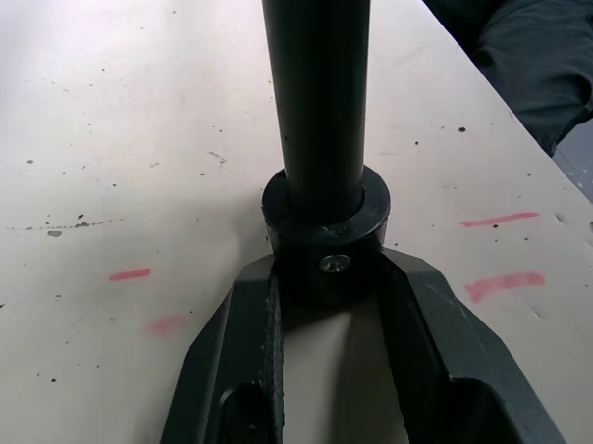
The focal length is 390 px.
greater camera distance (the spot at pixel (x=306, y=101), the spot at pixel (x=189, y=308)) ... The spot at pixel (x=189, y=308).
which farther the spot at pixel (x=54, y=192) vs the spot at pixel (x=294, y=104) ... The spot at pixel (x=54, y=192).
how much farther the spot at pixel (x=567, y=320) is than the spot at pixel (x=423, y=351) ... 31mm.
the spot at pixel (x=124, y=239) depth estimate ... 116mm.
the spot at pixel (x=54, y=192)–the spot at pixel (x=294, y=104) distance ... 105mm.
